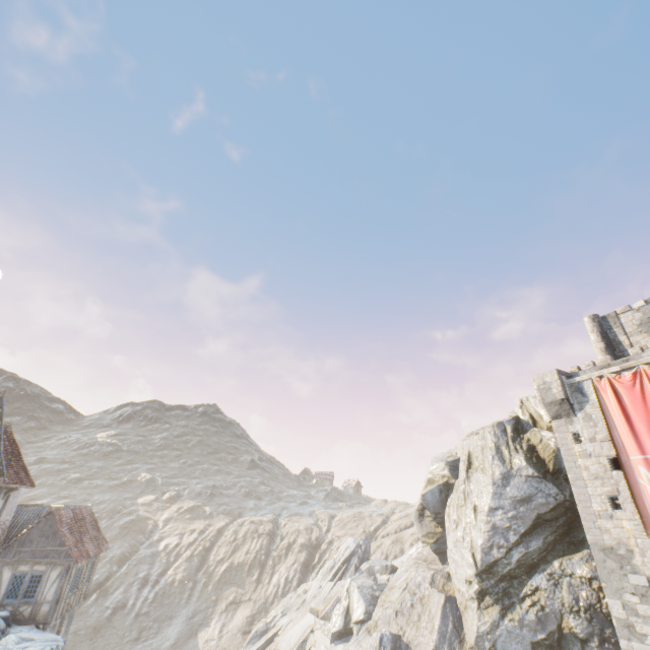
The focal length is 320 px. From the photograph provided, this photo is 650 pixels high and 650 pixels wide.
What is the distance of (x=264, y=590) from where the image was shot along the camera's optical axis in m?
43.5

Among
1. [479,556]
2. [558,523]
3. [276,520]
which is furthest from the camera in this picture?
[276,520]

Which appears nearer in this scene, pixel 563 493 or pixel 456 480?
pixel 563 493

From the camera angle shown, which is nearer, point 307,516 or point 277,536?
point 277,536

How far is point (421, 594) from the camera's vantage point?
27.2 m

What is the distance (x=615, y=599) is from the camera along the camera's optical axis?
15992 mm

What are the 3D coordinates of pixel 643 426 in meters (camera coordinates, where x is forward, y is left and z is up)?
(16.52, -16.18, -5.14)

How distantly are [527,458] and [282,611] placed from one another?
34.7 m

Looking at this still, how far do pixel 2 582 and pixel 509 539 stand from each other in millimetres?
31465

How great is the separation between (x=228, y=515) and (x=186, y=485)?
18615mm

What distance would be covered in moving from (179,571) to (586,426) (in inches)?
2081

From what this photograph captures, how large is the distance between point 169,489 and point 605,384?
8255 cm

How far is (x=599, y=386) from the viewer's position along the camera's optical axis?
1862 cm

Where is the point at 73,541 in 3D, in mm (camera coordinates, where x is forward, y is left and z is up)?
(21703, 16786, -14480)

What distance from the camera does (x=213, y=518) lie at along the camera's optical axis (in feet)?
206

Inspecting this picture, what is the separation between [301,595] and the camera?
1578 inches

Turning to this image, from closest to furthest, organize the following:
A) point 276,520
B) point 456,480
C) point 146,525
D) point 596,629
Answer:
point 596,629 → point 456,480 → point 146,525 → point 276,520

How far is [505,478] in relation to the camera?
22719 millimetres

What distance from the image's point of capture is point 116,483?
71.1 meters

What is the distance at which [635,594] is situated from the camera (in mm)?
15445

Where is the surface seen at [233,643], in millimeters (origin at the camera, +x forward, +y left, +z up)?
(35500, 10040, -34779)

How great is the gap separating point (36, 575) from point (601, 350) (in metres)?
40.2

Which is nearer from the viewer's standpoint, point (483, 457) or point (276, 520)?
point (483, 457)
